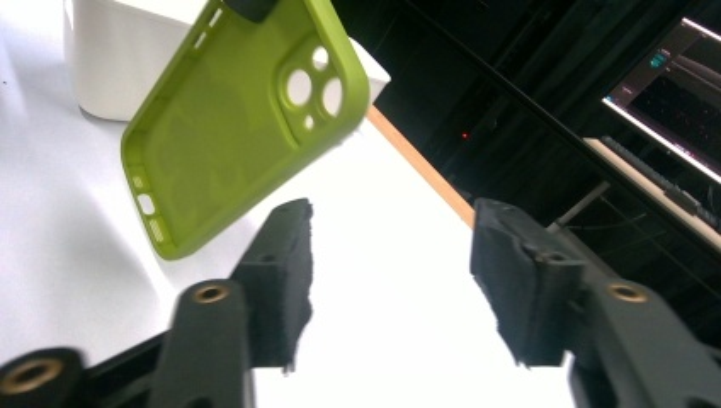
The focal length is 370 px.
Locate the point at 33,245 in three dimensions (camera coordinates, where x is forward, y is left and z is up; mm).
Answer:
(191, 170, -21)

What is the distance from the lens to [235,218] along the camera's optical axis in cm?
16.6

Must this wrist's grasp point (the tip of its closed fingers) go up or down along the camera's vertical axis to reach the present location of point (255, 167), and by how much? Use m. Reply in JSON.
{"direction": "up", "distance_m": 0.024}

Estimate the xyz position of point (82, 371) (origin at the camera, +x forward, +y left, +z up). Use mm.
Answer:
(52, 39, -24)

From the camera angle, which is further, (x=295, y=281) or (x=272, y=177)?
(x=272, y=177)

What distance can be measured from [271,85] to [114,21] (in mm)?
163

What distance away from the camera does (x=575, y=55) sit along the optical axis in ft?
5.874

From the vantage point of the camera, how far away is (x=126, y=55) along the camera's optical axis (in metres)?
0.249

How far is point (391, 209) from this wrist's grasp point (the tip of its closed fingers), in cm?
28.9

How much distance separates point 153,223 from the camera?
0.200 m

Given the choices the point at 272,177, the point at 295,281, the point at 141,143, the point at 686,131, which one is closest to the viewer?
the point at 295,281

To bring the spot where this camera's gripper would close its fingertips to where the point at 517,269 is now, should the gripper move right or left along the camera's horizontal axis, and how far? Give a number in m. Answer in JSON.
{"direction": "right", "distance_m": 0.025}

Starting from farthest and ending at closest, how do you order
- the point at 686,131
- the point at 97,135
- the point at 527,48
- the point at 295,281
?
the point at 527,48 → the point at 686,131 → the point at 97,135 → the point at 295,281

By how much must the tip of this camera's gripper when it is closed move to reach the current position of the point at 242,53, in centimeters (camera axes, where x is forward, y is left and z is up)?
(3.7, 5.6, 7.0)

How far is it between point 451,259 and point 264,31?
0.310 metres

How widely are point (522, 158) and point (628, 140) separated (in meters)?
0.463

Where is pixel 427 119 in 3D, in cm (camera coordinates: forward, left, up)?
(162.3, -30.3, 37.6)

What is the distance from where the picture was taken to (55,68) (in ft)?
0.957

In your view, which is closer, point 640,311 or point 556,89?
point 640,311

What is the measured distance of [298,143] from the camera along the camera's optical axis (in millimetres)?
140

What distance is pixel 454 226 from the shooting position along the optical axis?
44.6cm

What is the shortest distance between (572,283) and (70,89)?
355 mm

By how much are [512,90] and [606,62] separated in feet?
3.234

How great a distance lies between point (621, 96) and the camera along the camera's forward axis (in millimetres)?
1406

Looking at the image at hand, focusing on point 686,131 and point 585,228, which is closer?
point 686,131

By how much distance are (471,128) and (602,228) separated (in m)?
0.759

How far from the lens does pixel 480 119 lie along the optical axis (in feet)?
5.170
